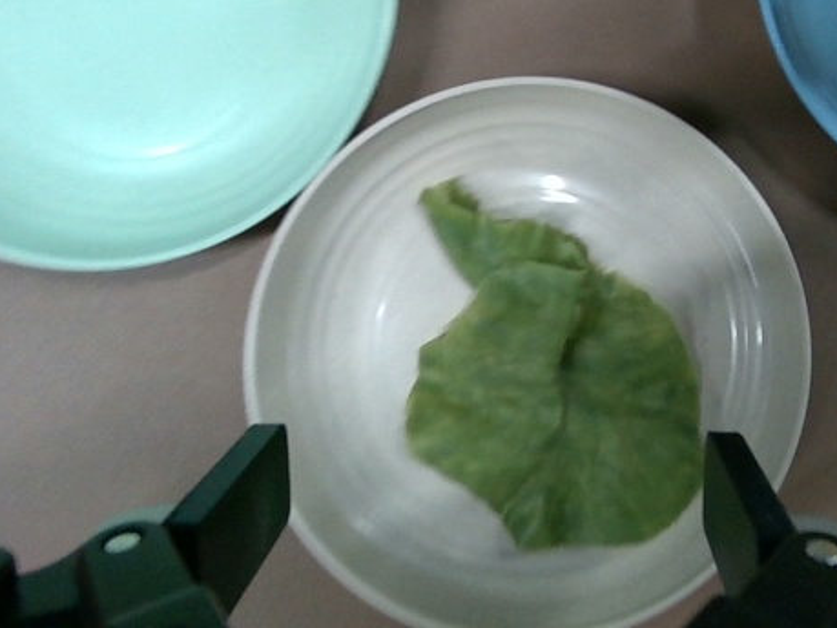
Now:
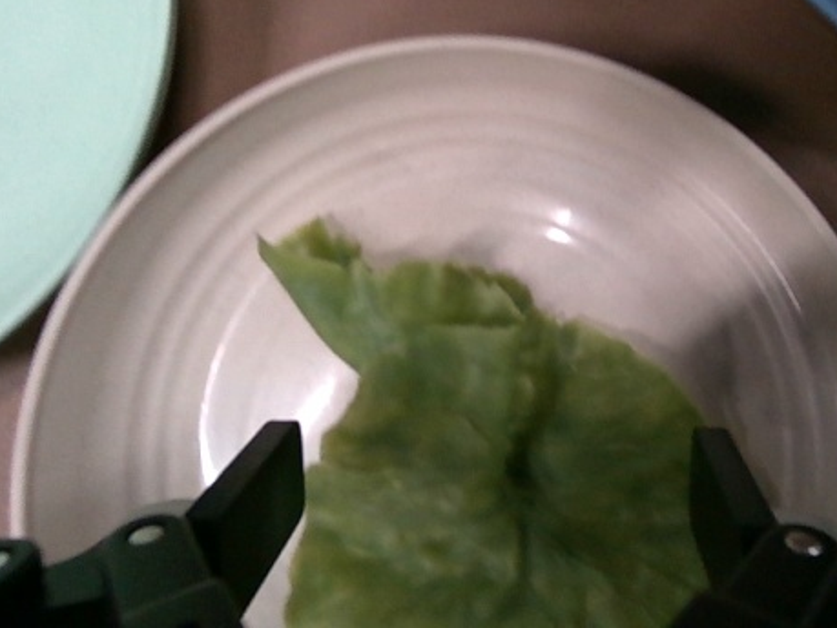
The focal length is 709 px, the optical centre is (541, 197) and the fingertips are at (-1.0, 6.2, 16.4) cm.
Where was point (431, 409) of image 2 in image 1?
[522, 315]
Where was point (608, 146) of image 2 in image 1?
[653, 164]
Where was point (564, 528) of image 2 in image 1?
[589, 400]
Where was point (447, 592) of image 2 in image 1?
[514, 428]
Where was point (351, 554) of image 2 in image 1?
[449, 400]
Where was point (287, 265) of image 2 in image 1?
[438, 209]
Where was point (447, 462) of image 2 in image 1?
[526, 349]
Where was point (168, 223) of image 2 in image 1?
[359, 167]
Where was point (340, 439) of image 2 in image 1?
[460, 326]
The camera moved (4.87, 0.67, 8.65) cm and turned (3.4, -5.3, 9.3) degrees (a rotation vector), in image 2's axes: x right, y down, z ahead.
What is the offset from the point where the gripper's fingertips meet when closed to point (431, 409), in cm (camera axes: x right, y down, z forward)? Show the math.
Match in image 1: (522, 315)
Lens distortion: small
Without the rotation = (522, 315) rotated by (-3.4, 5.3, -9.3) degrees = (611, 355)
Parallax in x = 611 − 431 = 180 px
Pixels from centre = 611 − 541 = 70 px
Depth = (focal length × move right − pixels from centre × move ahead) / parallax = (709 × 4.87 − 70 × 8.65) / 180 = (3452.83 − 605.5) / 180 = 2847.33 / 180 = 15.8 cm
Right of the camera = (x − centre x) × depth / focal length = (431 − 541) × 15.8 / 709 = -2.5 cm
Down from the camera = (y − centre y) × depth / focal length = (409 − 197) × 15.8 / 709 = 4.7 cm
Offset = (right, down, depth) − fingertips = (-2.5, 4.7, 15.8) − (-1.0, 6.2, 16.4) = (-1.5, -1.5, -0.6) cm
Between the fingers? maybe
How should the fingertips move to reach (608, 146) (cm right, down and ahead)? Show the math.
Match in image 1: (653, 164)
Lens distortion: small
Without the rotation = (653, 164) rotated by (-3.4, 5.3, -9.3) degrees = (717, 182)
Parallax in x = 717 − 608 = 109 px
Pixels from centre = 717 − 541 = 176 px
Depth = (focal length × move right − pixels from centre × move ahead) / parallax = (709 × 4.87 − 176 × 8.65) / 109 = (3452.83 − 1522.4) / 109 = 1930.43 / 109 = 17.7 cm
Right of the camera = (x − centre x) × depth / focal length = (608 − 541) × 17.7 / 709 = 1.7 cm
Down from the camera = (y − centre y) × depth / focal length = (146 − 197) × 17.7 / 709 = -1.3 cm
Offset = (right, down, depth) − fingertips = (1.7, -1.3, 17.7) − (-1.0, 6.2, 16.4) = (2.7, -7.5, 1.3) cm
Between the fingers? no
